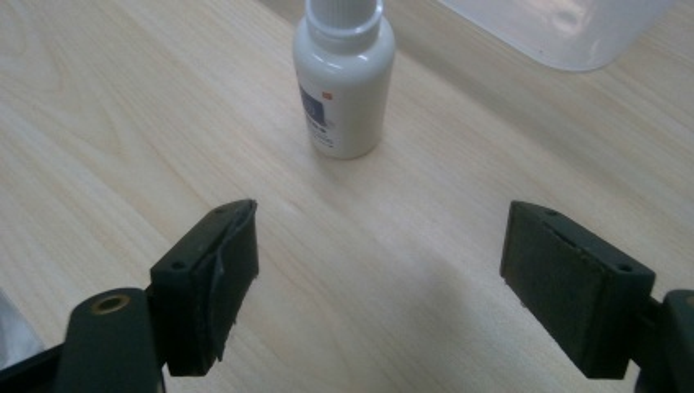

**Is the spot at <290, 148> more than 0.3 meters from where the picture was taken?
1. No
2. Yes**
1

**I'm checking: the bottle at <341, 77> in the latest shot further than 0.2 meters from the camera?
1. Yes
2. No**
2

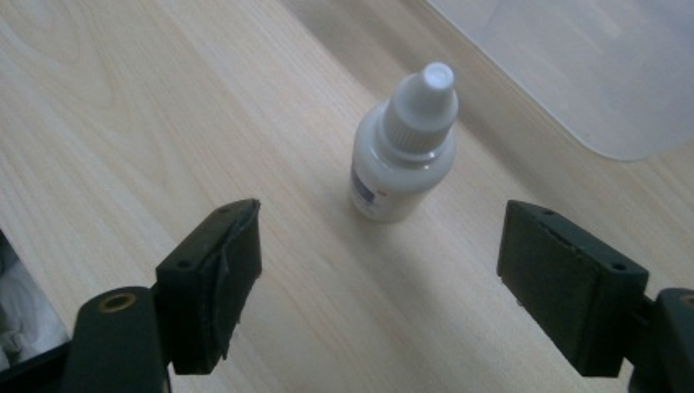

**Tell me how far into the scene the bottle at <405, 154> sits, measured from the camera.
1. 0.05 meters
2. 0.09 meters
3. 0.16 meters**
2

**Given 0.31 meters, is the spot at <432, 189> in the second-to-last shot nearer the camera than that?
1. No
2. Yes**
2

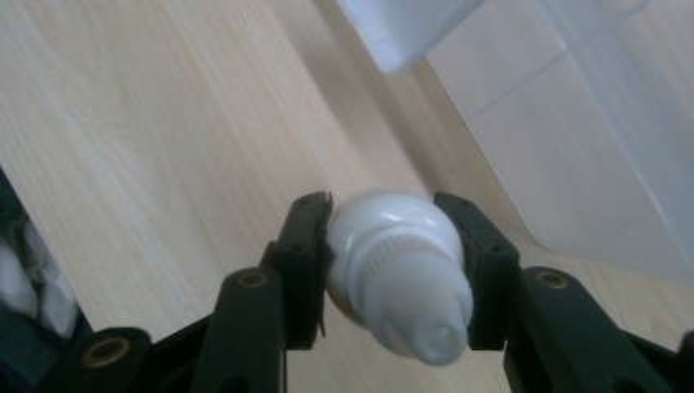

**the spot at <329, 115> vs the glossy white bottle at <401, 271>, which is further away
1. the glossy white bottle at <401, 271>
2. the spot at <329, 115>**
2

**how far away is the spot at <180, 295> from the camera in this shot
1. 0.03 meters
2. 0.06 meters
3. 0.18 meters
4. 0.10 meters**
3

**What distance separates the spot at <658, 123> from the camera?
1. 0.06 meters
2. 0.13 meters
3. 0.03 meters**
2

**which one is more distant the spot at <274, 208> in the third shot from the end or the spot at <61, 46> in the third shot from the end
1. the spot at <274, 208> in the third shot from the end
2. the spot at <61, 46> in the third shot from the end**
2

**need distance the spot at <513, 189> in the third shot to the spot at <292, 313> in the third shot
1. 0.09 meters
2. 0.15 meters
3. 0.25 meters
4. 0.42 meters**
2

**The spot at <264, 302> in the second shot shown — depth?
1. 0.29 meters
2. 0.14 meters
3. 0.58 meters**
2

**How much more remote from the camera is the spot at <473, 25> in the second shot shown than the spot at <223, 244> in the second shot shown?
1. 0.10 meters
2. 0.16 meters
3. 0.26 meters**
1

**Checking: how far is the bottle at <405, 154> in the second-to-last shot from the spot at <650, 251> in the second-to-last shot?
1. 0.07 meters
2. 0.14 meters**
2

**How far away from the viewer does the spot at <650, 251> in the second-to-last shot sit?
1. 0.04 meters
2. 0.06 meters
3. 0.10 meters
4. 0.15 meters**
4

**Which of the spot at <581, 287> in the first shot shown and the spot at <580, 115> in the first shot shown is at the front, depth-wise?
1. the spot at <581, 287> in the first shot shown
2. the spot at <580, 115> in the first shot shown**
1

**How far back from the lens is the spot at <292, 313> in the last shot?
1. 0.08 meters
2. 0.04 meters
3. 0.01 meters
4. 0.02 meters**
1

